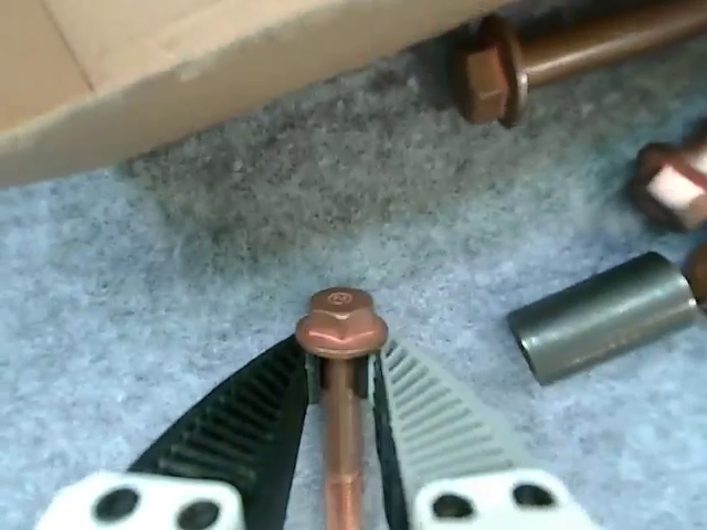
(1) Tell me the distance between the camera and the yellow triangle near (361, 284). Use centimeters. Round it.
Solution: Can't see any yellow triangle
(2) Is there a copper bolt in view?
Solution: Yes
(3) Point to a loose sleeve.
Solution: (602, 316)
